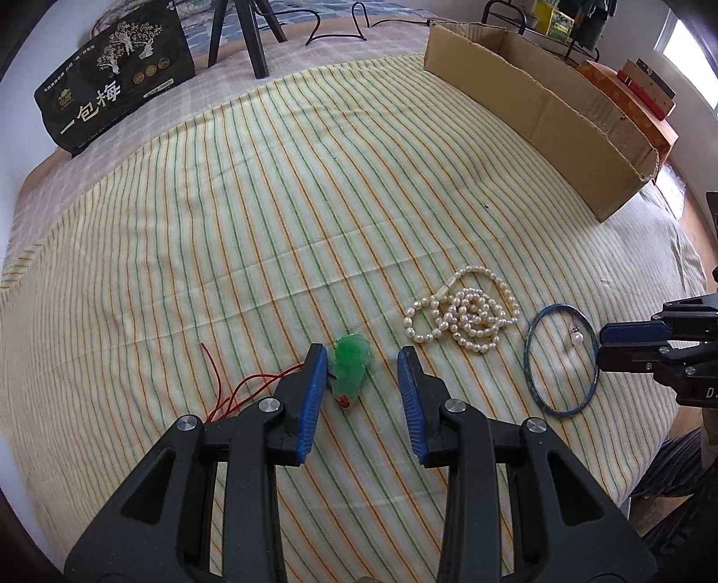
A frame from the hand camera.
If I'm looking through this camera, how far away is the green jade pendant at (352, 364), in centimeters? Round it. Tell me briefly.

Roughly 12 centimetres.

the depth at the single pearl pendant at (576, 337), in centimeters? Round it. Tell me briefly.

Approximately 13 centimetres.

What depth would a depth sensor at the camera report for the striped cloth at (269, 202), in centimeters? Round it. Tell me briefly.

16 centimetres or so.

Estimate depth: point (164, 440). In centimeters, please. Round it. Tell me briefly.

5 centimetres.

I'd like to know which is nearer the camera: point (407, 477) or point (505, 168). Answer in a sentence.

The nearer one is point (407, 477).

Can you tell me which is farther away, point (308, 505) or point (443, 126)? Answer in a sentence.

I'd go with point (443, 126).

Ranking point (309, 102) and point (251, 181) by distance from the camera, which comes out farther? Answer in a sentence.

Point (309, 102) is the more distant one.

